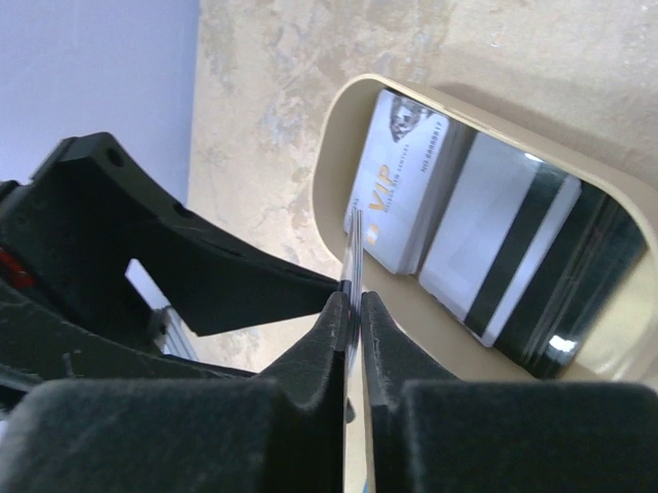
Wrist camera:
Let me know the depth of the spot at x=26, y=190.
[A] 0.058 m
[B] 0.149 m
[C] 0.240 m
[D] 0.093 m
=> B
The spot at x=3, y=141: less than 0.92 m from camera?
[A] No
[B] Yes
=> B
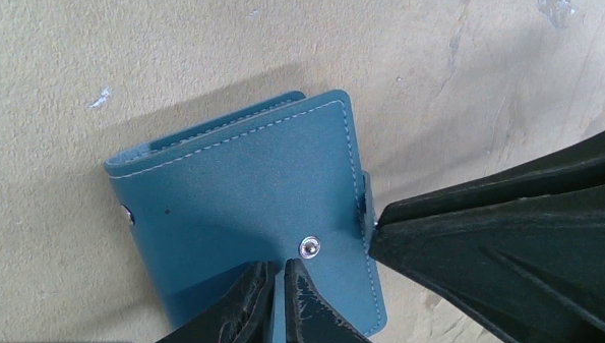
Let me know the depth of the spot at x=316, y=258.
[A] 0.337 m
[B] 0.158 m
[C] 0.074 m
[D] 0.034 m
=> B
The spot at x=419, y=273: less than 0.36 m from camera?
[A] Yes
[B] No
=> A
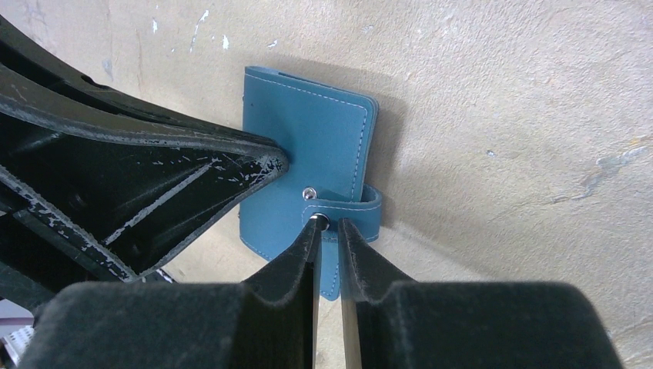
Let me know the depth of the spot at x=360, y=23.
[A] 0.016 m
[B] 0.033 m
[C] 0.141 m
[D] 0.068 m
=> C
The spot at x=476, y=98: less than 0.3 m from camera?
[A] No
[B] Yes
=> B
